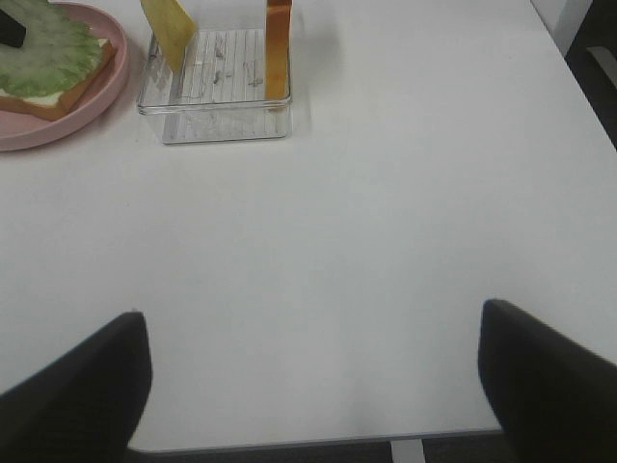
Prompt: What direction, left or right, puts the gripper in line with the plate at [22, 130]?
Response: left

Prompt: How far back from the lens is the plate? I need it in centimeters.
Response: 45

